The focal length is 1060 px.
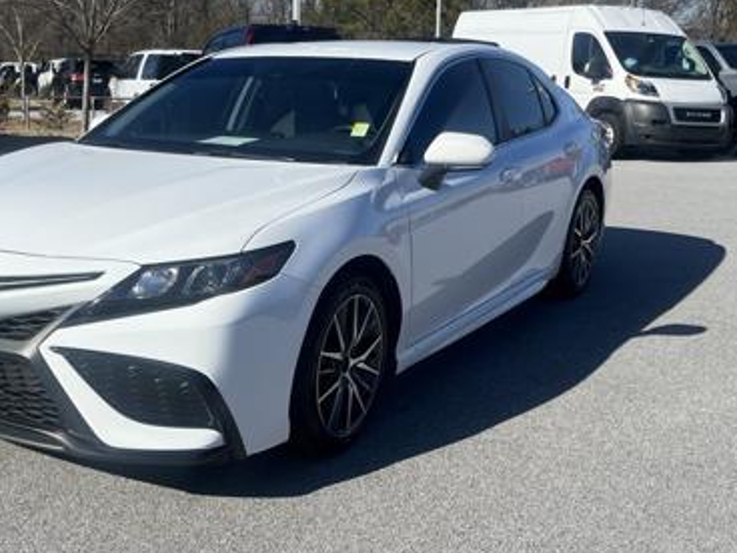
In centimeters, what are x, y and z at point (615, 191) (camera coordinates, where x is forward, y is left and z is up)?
(1222, -278, 96)

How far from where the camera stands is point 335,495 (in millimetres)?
3746

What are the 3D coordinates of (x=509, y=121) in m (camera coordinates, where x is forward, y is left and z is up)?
(5.55, -0.73, 0.80)

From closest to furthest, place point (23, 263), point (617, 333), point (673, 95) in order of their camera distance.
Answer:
point (23, 263), point (617, 333), point (673, 95)

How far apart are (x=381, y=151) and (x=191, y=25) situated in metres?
46.4

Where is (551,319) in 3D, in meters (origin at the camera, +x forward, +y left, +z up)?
(6.25, -1.06, -0.25)

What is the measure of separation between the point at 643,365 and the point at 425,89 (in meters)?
1.84

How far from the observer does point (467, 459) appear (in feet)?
13.5

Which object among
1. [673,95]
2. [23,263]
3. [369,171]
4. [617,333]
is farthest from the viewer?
[673,95]

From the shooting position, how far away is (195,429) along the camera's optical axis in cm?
338

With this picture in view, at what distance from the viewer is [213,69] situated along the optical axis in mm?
5363

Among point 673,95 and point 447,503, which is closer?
point 447,503

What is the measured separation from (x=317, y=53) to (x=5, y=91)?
19090 millimetres

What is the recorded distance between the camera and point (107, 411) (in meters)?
3.33

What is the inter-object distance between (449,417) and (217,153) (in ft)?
4.94

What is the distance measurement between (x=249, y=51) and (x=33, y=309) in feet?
8.66

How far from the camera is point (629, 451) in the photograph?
4307 millimetres

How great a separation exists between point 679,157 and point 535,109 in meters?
11.8

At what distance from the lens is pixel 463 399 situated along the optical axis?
479cm

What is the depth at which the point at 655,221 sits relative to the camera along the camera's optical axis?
10.0 m

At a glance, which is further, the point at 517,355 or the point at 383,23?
the point at 383,23

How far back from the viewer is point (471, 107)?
5.14 metres

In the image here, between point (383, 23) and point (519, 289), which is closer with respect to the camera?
point (519, 289)
